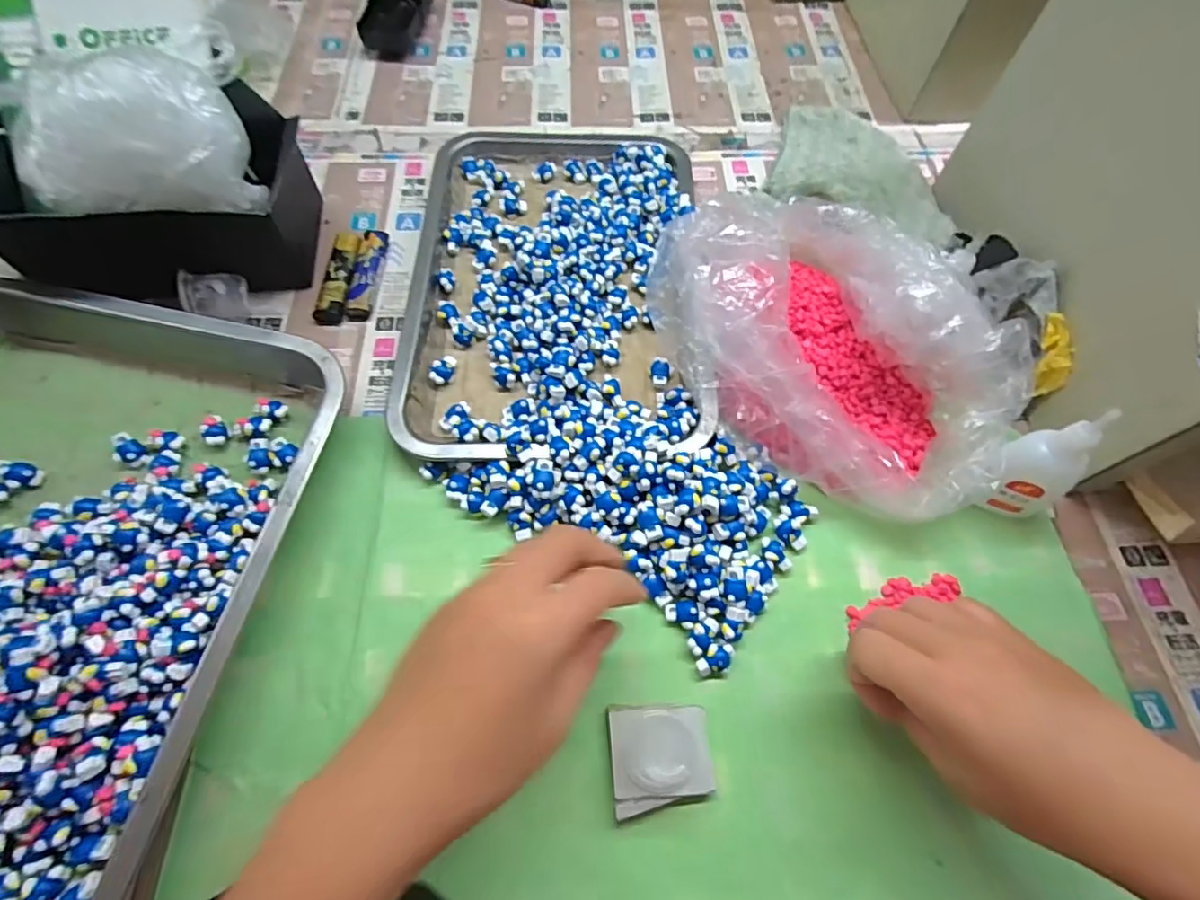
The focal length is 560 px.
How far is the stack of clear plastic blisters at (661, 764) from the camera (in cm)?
27.9
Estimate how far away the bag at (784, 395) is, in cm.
35.5
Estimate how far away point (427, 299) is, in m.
0.399
